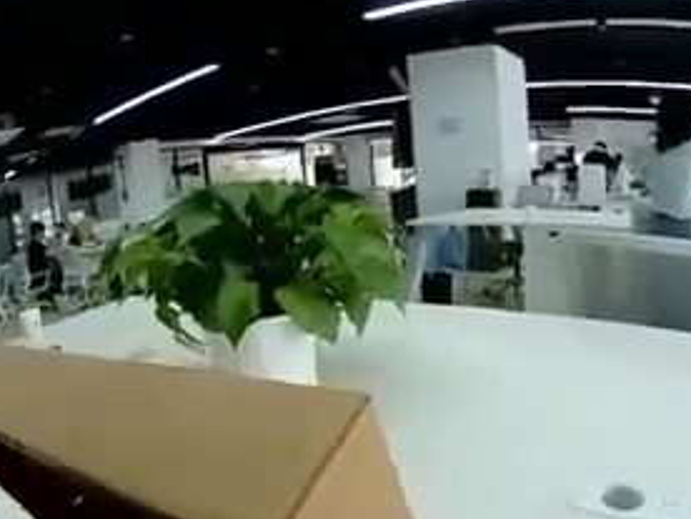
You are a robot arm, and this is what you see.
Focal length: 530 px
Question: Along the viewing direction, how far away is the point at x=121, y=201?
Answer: Roughly 599.3 centimeters from the viewpoint.

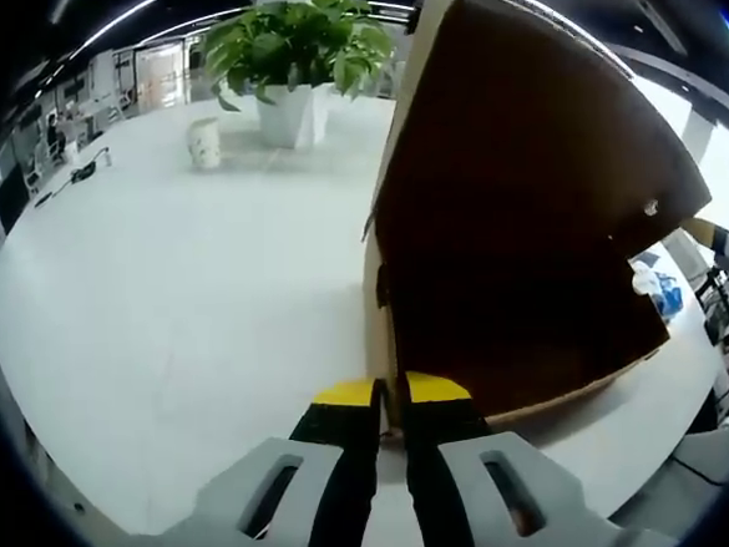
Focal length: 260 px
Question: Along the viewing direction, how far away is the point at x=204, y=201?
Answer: Roughly 32.3 centimeters from the viewpoint.

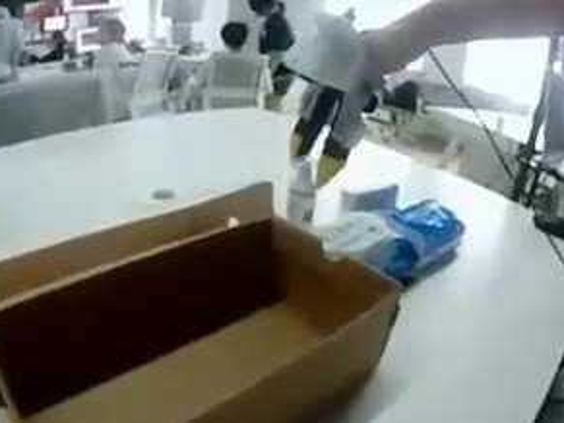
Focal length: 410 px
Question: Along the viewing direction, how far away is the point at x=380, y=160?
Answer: Roughly 99.5 centimeters from the viewpoint.

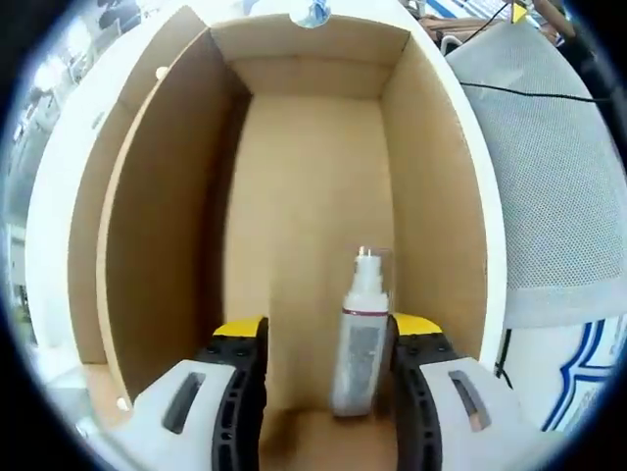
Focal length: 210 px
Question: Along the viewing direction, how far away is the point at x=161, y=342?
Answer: Roughly 7.1 centimeters from the viewpoint.

